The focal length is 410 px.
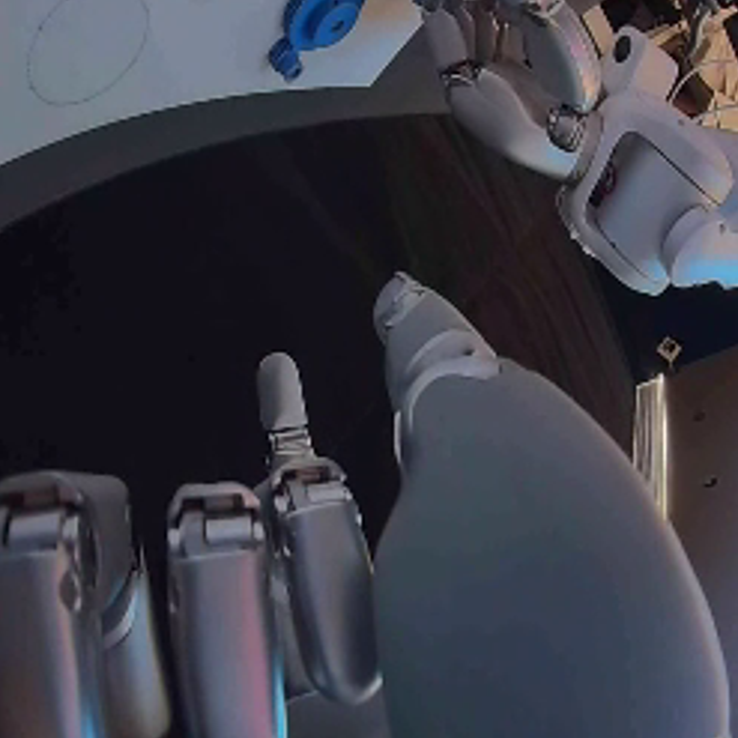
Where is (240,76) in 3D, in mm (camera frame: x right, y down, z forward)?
(-93, -171, 261)

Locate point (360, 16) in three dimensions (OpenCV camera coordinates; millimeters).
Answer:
(-10, -229, 287)

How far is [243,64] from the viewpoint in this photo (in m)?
0.252

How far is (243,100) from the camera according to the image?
0.957 ft

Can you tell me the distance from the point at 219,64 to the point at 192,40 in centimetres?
3.5

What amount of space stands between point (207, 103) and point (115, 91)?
82 millimetres

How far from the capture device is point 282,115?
0.351 meters

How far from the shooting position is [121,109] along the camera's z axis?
0.204m

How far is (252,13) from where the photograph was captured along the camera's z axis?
0.215 m

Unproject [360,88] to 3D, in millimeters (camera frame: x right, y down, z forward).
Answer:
(-12, -246, 408)

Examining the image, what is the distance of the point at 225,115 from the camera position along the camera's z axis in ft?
0.955

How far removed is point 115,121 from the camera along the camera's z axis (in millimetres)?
208

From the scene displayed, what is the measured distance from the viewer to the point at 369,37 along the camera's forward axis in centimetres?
32.2

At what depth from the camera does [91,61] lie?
0.160m
